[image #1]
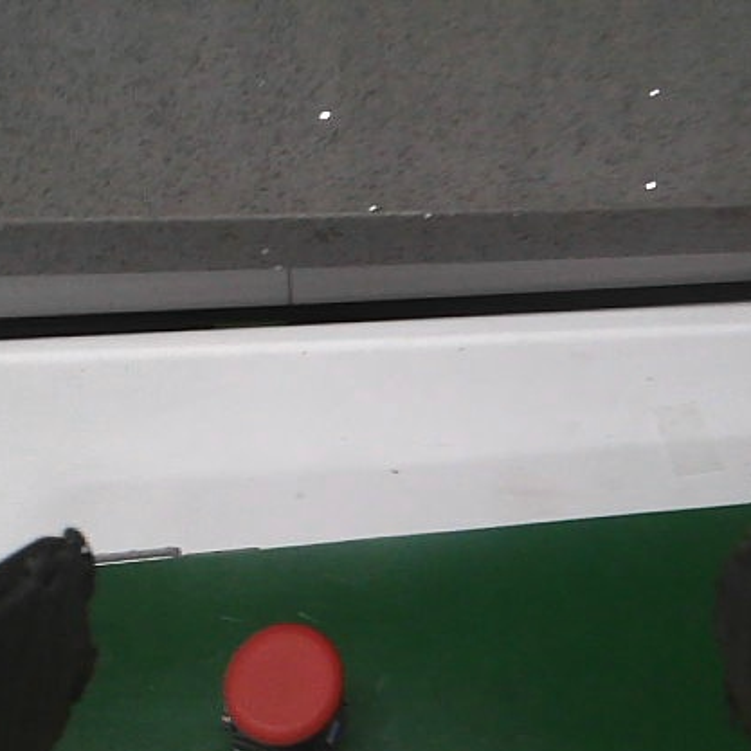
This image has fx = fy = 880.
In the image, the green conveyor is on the right.
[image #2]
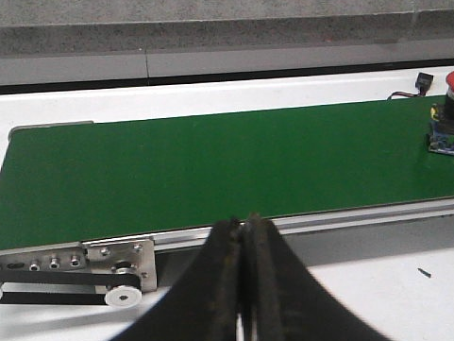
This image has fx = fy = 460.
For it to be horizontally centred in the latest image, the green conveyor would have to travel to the right.
